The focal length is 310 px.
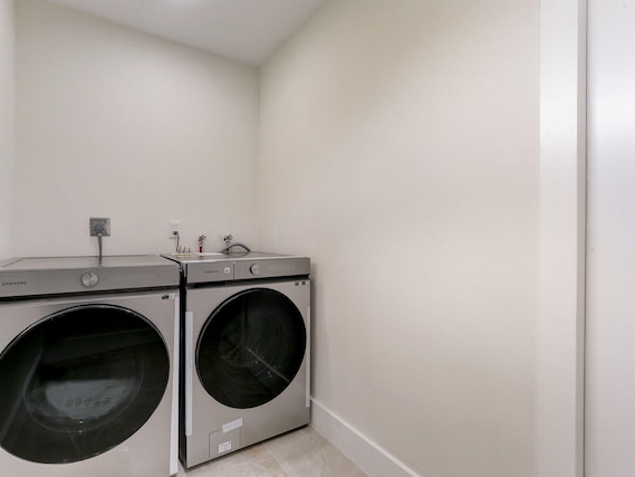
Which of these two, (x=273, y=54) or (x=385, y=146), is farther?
(x=273, y=54)

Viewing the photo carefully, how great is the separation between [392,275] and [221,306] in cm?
81

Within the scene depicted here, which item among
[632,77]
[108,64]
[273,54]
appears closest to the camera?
[632,77]

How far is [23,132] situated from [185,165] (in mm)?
830

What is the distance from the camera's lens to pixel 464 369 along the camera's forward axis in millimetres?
1080

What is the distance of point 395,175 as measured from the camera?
4.37ft

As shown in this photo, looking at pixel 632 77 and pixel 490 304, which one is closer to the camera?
pixel 632 77

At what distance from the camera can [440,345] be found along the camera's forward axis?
1157mm

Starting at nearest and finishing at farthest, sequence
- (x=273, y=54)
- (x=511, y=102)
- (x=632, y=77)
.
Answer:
(x=632, y=77), (x=511, y=102), (x=273, y=54)

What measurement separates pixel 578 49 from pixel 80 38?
2398mm

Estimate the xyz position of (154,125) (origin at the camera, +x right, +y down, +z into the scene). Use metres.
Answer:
(-1.07, -0.74, 2.03)

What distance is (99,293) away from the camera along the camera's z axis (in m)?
1.23

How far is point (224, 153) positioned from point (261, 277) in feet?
3.73

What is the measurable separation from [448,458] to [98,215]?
7.03 ft

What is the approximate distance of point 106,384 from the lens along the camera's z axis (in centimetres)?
125

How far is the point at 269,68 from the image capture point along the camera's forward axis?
2.31m

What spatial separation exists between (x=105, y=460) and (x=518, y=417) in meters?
1.52

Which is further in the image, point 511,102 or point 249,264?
point 249,264

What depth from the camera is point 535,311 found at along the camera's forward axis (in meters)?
0.91

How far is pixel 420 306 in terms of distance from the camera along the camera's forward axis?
4.03ft

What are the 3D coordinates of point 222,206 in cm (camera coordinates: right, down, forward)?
(-69, -24, 228)

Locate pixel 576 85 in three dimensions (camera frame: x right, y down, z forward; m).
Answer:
(0.68, -0.40, 0.83)

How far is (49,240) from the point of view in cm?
174
